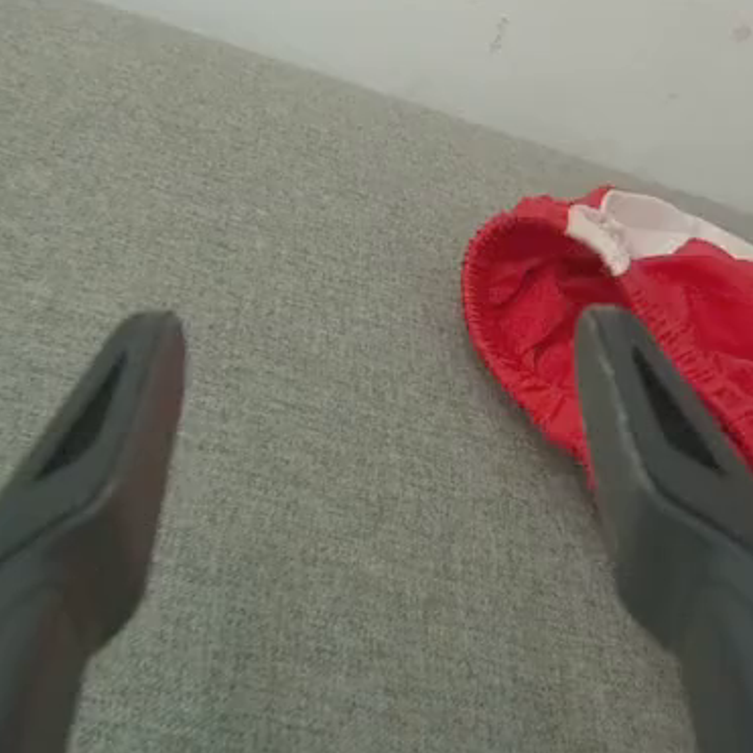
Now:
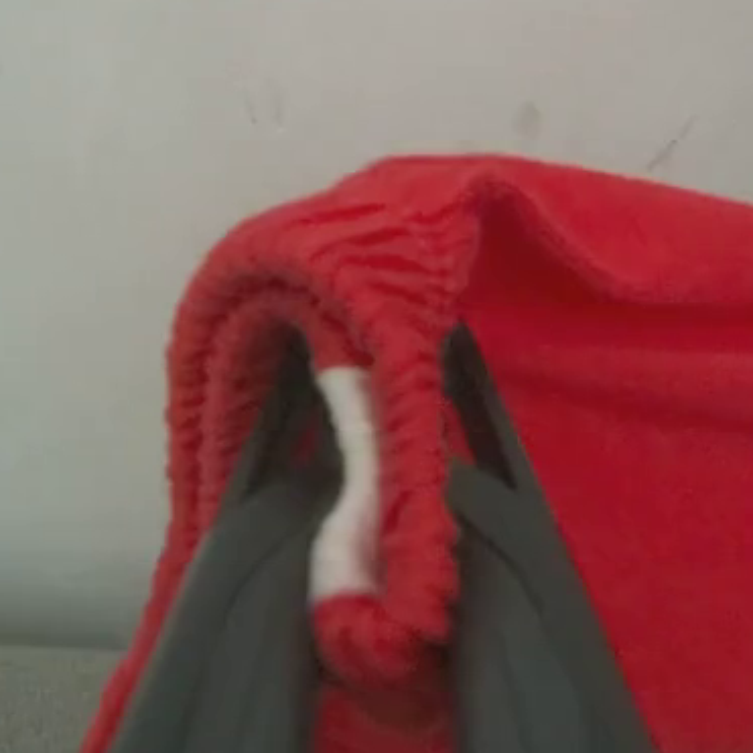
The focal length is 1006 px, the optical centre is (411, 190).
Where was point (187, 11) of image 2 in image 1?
out of view
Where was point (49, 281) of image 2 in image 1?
out of view
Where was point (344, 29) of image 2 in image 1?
out of view
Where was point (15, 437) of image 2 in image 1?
out of view
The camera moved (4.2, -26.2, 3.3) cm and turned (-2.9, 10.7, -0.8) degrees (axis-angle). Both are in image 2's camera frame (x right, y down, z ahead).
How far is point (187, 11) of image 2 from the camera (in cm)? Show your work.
Same point in image 1: out of view, so can't triangulate
Estimated depth ≈ 35.0 cm
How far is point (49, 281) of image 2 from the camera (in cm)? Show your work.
Same point in image 1: out of view, so can't triangulate
Estimated depth ≈ 41.3 cm
